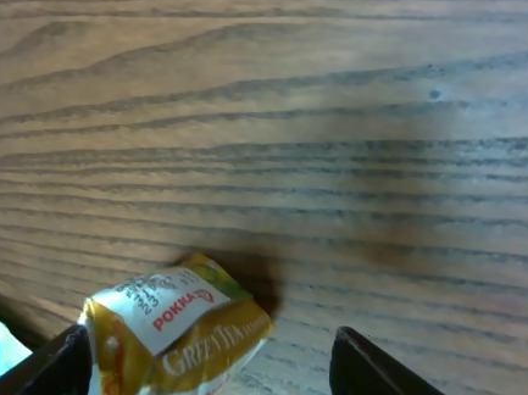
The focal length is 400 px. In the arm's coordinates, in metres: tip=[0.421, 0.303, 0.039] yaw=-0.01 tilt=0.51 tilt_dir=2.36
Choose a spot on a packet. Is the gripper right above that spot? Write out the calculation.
Packet: at (177, 340)
Spot straight below the gripper: (229, 324)
Gap right in the picture ~ -0.007 m
Gap up in the picture ~ 0.001 m
Picture right, in the arm's axes = (cos(yaw), sin(yaw)) = (cos(-0.01), sin(-0.01)) = (1.000, -0.010)
Picture up, in the arm's axes = (-sin(yaw), cos(yaw)) = (0.010, 1.000)
Move = gap right * picture right + gap up * picture up = -0.007 * (1.000, -0.010) + 0.001 * (0.010, 1.000) = (-0.007, 0.001) m
New position = tip + move = (0.421, 0.303) + (-0.007, 0.001) = (0.414, 0.304) m
Distance to move = sqrt((-0.007)**2 + 0.001**2) = 0.007 m
Lined up (within 0.02 m)? 0.007 < 0.02, so yes
